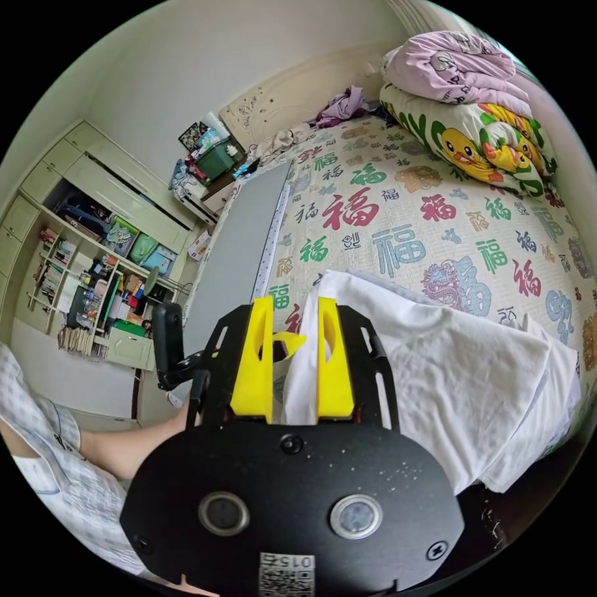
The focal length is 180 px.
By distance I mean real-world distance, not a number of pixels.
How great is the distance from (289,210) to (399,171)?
0.69 metres

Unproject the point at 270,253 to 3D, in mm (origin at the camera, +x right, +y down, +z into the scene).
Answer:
(-148, -242, 963)

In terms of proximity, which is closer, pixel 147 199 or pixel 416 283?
pixel 416 283

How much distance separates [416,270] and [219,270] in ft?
3.65

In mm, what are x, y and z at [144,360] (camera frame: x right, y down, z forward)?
(-2560, 996, 2313)

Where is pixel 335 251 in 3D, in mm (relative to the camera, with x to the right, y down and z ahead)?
(160, -202, 766)

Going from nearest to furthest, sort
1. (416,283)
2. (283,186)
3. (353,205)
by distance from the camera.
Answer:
1. (416,283)
2. (353,205)
3. (283,186)

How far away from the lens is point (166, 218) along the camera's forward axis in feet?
9.10

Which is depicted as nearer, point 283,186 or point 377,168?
point 377,168

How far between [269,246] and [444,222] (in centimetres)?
85.7

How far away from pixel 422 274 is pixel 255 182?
1.66 m

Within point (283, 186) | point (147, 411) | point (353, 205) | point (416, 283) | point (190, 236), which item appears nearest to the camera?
point (416, 283)

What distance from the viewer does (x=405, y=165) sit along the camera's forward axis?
780 millimetres

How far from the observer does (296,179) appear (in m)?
1.21

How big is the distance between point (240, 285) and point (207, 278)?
15.51 inches

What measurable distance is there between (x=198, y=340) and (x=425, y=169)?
1.59 metres

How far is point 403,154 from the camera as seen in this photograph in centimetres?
82.2

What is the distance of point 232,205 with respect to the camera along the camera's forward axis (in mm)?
1584

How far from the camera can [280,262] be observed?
90.2 cm

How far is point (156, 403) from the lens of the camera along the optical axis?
2101mm

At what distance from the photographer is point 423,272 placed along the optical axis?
1.816 feet

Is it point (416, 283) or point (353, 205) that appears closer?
point (416, 283)

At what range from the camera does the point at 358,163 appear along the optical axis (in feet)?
3.16
